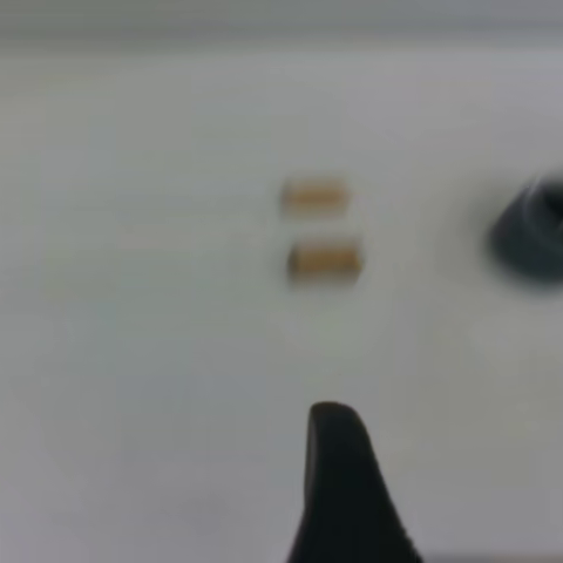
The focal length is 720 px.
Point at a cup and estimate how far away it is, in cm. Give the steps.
Position in the image: (531, 235)
Opposite edges: (527, 187), (527, 277)
Size in the image = 277 - 187 = 90 px
Physical size ≈ 8.3 cm
Distance = focal length × physical size / size in the image = 720 × 8.3 / 90 = 66.4 cm
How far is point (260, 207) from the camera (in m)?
0.703
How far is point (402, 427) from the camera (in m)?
0.595
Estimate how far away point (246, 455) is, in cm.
58.4
